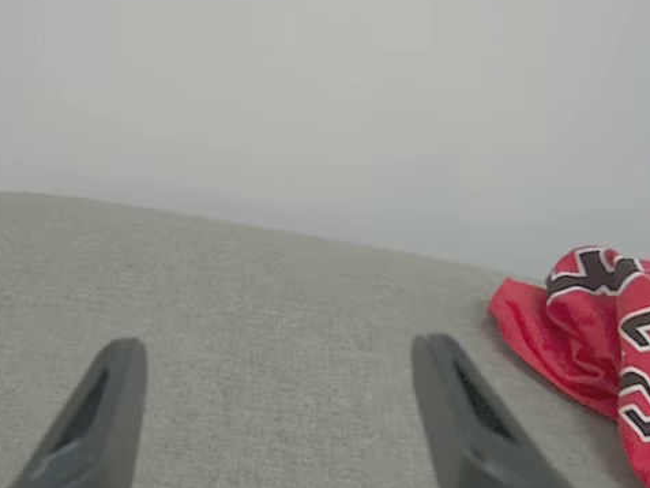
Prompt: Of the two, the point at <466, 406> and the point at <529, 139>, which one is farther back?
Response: The point at <529, 139>

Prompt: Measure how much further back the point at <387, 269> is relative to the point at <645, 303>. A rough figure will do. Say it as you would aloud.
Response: Twelve centimetres

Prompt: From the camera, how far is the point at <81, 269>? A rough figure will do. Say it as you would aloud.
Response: Forty centimetres

